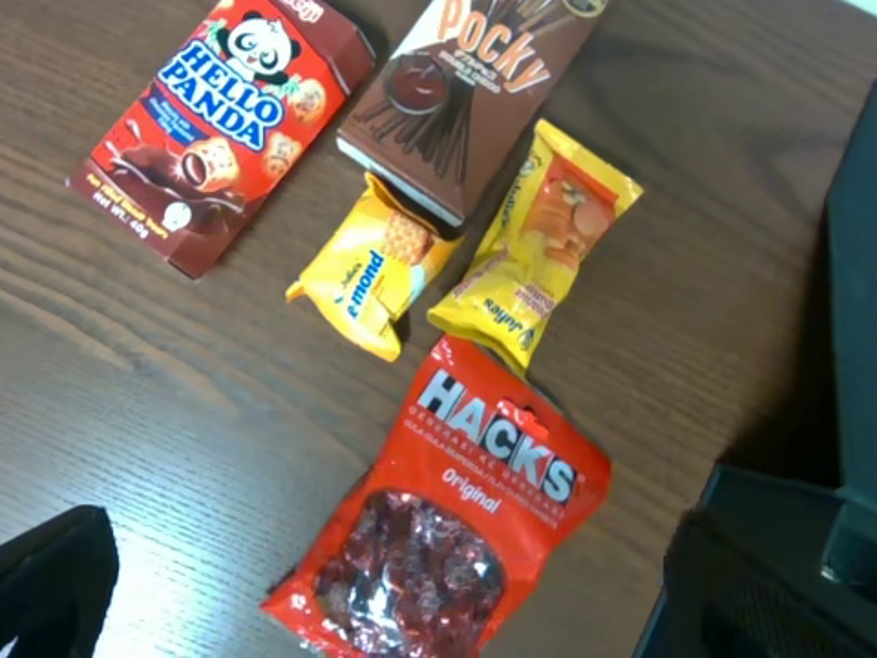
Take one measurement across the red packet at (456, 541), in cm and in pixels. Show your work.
Real size ≈ 9.4 cm
Edges: (366, 477), (528, 593)
Size in the image = √((528 − 366)² + (593 − 477)²) = 199 px
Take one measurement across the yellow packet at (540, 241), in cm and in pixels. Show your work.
Real size ≈ 11.2 cm
Edges: (482, 344), (591, 154)
Size in the image = √((591 − 482)² + (344 − 154)²) = 219 px
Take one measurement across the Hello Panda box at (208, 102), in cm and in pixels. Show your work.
Real size ≈ 7.2 cm
Edges: (164, 66), (290, 169)
Size in the image = √((290 − 164)² + (169 − 66)²) = 163 px
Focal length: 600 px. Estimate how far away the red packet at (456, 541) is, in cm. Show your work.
Depth = focal length × real size / size in the image = 600 × 9.4 / 199 = 28.3 cm
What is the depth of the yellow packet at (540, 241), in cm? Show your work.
Depth = focal length × real size / size in the image = 600 × 11.2 / 219 = 30.7 cm
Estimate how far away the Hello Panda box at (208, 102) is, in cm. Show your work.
Depth = focal length × real size / size in the image = 600 × 7.2 / 163 = 26.5 cm
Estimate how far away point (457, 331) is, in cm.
28.8
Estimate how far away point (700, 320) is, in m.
0.323
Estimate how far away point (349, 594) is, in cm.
27.7
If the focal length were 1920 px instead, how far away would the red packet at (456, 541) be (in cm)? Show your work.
Depth = focal length × real size / size in the image = 1920 × 9.4 / 199 = 90.7 cm
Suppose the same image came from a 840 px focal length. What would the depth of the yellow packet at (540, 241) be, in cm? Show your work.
Depth = focal length × real size / size in the image = 840 × 11.2 / 219 = 43.0 cm
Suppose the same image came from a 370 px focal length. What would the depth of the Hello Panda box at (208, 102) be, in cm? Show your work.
Depth = focal length × real size / size in the image = 370 × 7.2 / 163 = 16.3 cm
